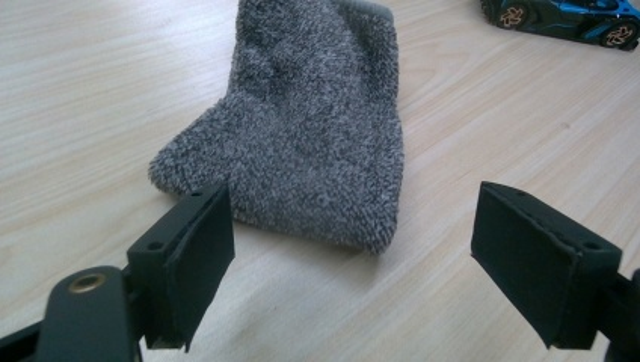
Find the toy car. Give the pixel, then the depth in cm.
<563, 20>, 27 centimetres
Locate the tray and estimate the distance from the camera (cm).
tray not found
